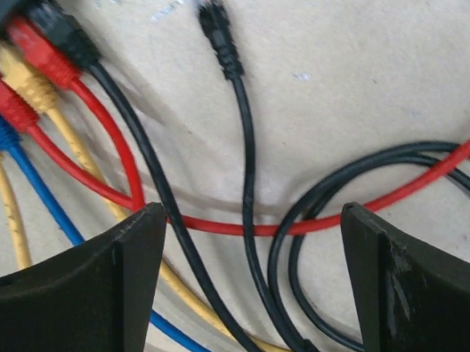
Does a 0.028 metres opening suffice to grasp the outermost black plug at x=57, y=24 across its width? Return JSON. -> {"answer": true}
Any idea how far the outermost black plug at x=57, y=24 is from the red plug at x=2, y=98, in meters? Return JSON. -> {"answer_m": 0.045}
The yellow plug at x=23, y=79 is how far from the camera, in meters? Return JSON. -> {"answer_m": 0.170}
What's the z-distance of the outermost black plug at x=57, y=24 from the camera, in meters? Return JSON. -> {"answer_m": 0.161}
